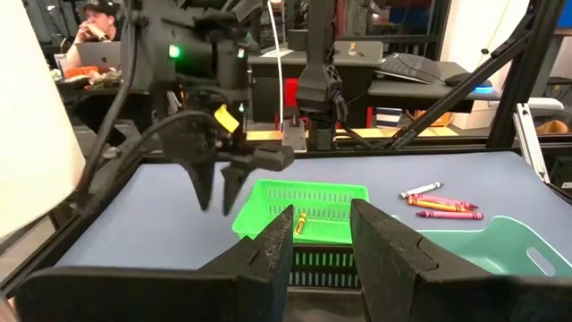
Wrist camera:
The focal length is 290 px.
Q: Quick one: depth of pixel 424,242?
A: 2.8 inches
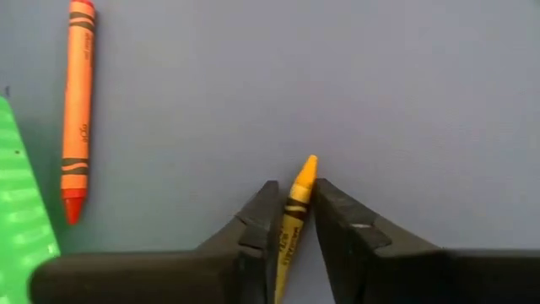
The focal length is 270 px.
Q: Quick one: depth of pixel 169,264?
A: 1.4 inches
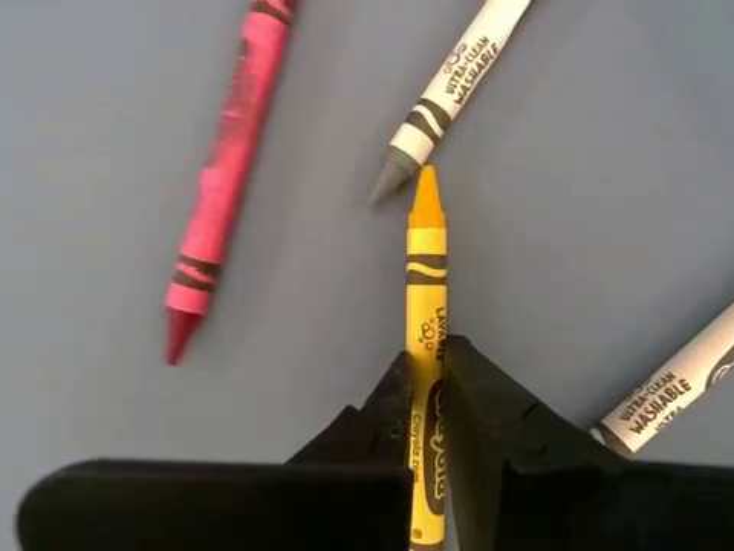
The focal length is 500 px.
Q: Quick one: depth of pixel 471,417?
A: 2.8 inches
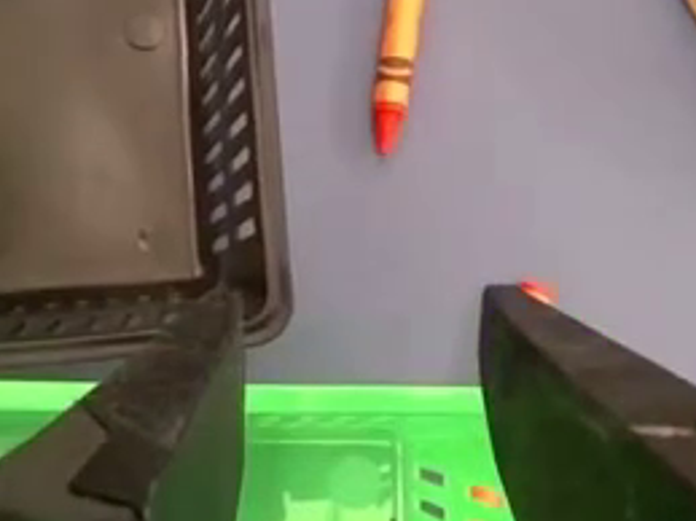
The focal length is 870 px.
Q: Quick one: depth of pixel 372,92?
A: 8.6 inches
